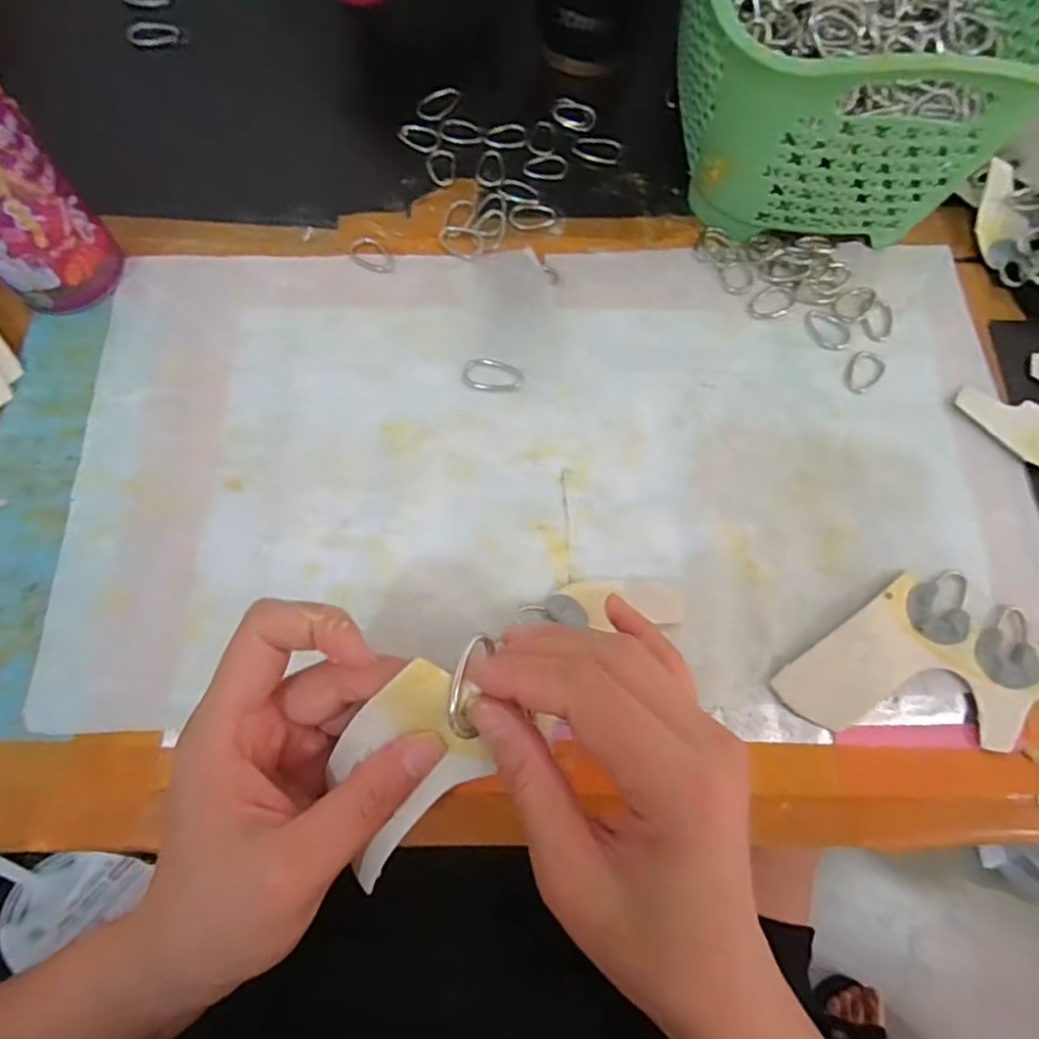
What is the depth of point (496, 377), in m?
0.356
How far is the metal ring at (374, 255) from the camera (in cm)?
38.3
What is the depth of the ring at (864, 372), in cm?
36.5
